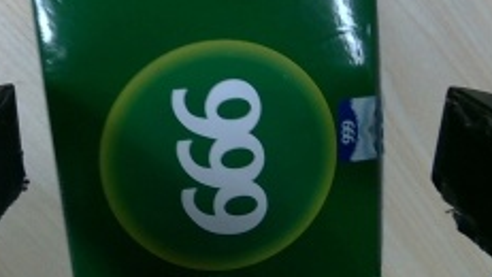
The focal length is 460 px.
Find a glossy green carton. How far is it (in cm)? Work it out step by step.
Pixel: (211, 62)
Endpoints: (56, 160), (380, 131)
Span in pixels = √((380 - 56)² + (160 - 131)²) = 325 px
Actual span ≈ 7.4 cm
Depth = focal length × actual span / span in pixels = 460 × 7.4 / 325 = 10.5 cm
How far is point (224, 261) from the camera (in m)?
0.108
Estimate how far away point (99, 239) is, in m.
0.104
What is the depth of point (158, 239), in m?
0.106
